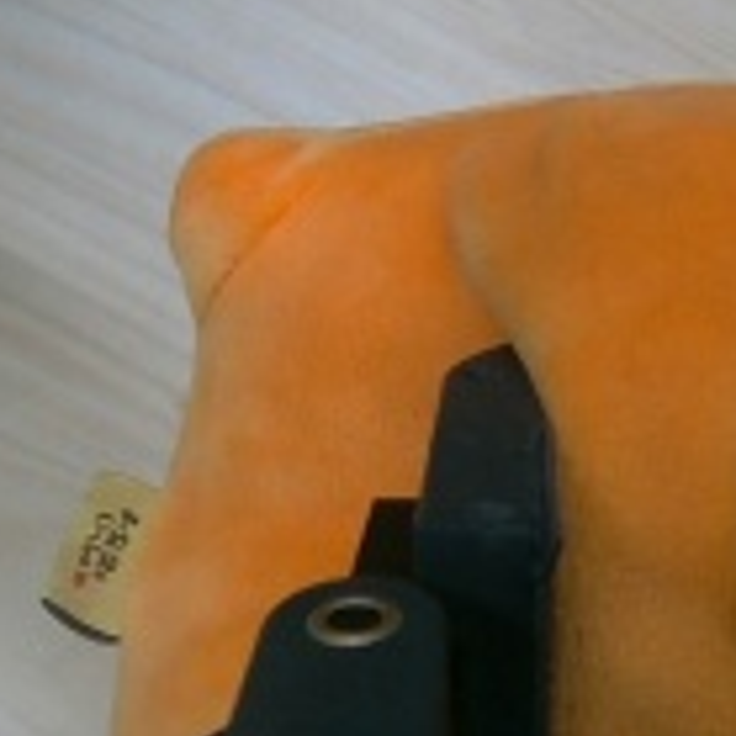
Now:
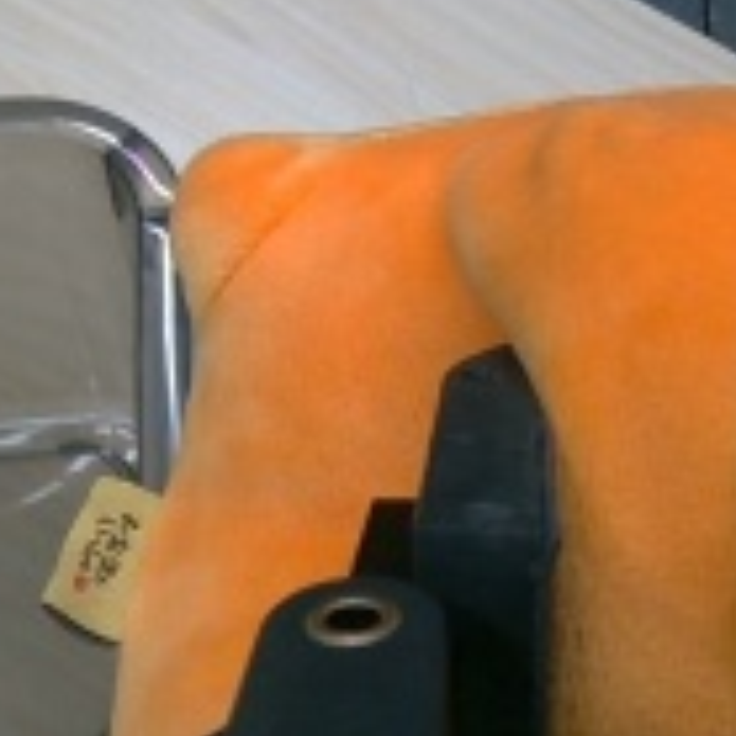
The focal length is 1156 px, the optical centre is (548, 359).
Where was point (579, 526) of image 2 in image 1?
moved
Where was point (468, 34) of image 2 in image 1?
out of view
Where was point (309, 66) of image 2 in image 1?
out of view
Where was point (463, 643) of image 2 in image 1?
on the gripper
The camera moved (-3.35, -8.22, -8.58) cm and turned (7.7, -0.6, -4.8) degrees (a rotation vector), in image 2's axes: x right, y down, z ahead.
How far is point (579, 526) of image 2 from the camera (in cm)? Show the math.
Match in image 1: it moved, so can't triangulate
Estimated depth ≈ 8.7 cm
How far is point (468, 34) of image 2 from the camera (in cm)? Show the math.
Match in image 1: out of view, so can't triangulate
Estimated depth ≈ 46.2 cm
